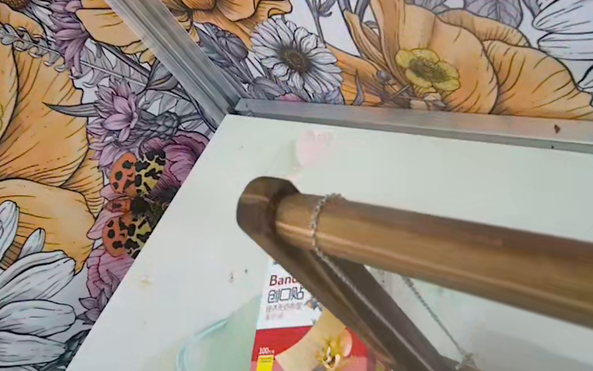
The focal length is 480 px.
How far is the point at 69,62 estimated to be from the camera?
1.917 ft

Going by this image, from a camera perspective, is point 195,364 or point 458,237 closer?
point 458,237

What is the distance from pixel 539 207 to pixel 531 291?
305 mm

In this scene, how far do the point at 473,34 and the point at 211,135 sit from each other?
460 millimetres

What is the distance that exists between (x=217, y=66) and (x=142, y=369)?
39.0 cm

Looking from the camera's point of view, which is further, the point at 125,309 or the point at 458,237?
the point at 125,309

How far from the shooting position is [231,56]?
648 millimetres

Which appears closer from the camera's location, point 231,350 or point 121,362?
point 231,350

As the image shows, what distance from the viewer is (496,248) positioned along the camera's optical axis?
121 millimetres

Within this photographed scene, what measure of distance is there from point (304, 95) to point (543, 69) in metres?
0.304

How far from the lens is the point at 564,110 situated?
1.386 feet

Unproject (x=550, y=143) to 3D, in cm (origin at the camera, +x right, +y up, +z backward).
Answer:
(21.0, 3.4, -41.6)

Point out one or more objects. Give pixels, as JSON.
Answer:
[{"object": "necklace", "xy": [315, 224]}]

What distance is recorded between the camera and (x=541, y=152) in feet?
1.344

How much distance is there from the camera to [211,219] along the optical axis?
58.7 cm

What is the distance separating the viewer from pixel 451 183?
43.7cm

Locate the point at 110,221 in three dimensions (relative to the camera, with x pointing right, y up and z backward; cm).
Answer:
(-26.2, -4.6, -66.1)

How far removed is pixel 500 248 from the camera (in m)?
0.120
